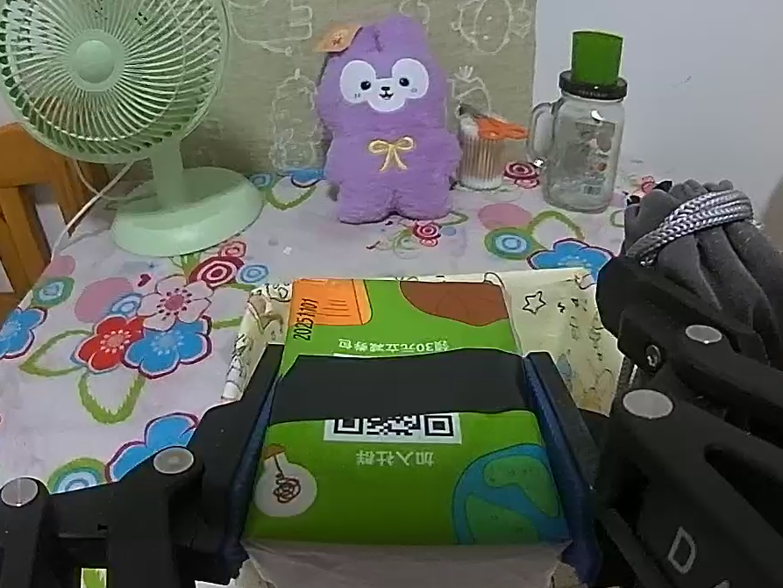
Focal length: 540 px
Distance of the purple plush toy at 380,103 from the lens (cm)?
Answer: 52cm
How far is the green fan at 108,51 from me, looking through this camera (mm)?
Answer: 352mm
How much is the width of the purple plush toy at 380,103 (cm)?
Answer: 12cm
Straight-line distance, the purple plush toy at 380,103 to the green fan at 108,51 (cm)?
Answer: 26cm
